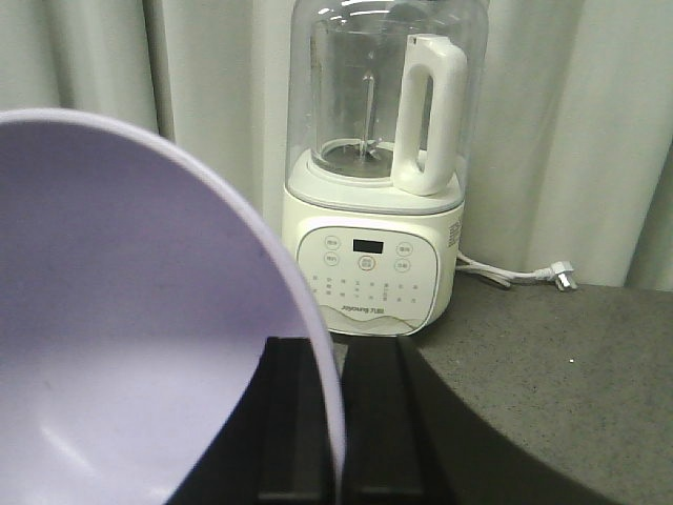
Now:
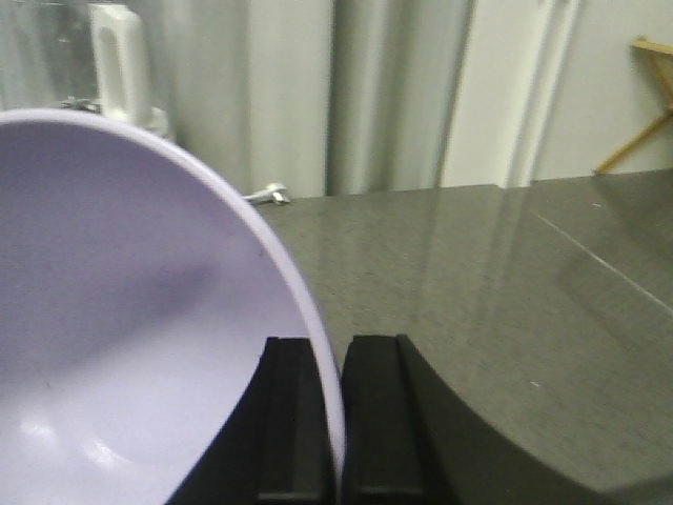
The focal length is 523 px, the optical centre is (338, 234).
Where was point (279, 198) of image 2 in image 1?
[565, 282]
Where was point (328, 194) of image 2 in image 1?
[626, 284]
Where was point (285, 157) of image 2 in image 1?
[582, 229]
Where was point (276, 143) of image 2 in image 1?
[573, 211]
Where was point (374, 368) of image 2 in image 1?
on the gripper
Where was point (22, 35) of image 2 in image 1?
[323, 67]
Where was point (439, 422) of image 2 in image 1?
on the gripper
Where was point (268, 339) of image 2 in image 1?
on the gripper
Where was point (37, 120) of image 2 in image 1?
moved
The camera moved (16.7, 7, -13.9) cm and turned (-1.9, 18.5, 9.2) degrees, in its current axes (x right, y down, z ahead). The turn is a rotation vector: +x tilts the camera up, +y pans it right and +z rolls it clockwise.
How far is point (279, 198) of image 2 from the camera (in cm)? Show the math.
Same point in image 1: (565, 282)
Lens distortion: small
With the camera's turn undone = (565, 282) rotated by (1.9, -18.5, -9.2) degrees = (387, 240)
Disparity in x = 387 - 279 = 108 px
Pixels from centre = 387 - 338 = 49 px
Depth = (focal length · move right - pixels from centre · move ahead) / disparity = (523 · 16.7 - 49 · (-13.9)) / 108 = (8734.1 - (-681.1)) / 108 = 9415.2 / 108 = 87.2 cm
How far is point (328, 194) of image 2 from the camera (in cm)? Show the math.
Same point in image 1: (626, 284)
Lens distortion: small
With the camera's turn undone = (626, 284) rotated by (1.9, -18.5, -9.2) degrees = (436, 233)
Disparity in x = 436 - 328 = 108 px
Pixels from centre = 436 - 338 = 98 px
Depth = (focal length · move right - pixels from centre · move ahead) / disparity = (523 · 16.7 - 98 · (-13.9)) / 108 = (8734.1 - (-1362.2)) / 108 = 10096.3 / 108 = 93.5 cm
